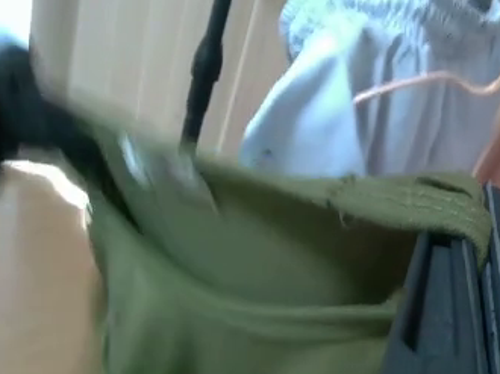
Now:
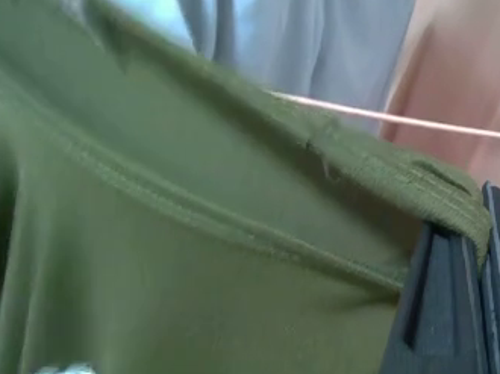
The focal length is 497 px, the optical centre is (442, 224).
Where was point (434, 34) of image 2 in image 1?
out of view
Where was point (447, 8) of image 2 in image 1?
out of view
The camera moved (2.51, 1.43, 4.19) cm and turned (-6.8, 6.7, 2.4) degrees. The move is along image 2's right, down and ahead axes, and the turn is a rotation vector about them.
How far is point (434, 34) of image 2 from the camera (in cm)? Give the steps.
Match in image 1: out of view, so can't triangulate
Depth by eye: about 50.6 cm
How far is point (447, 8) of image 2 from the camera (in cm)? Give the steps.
Match in image 1: out of view, so can't triangulate
Depth by eye: about 49.2 cm
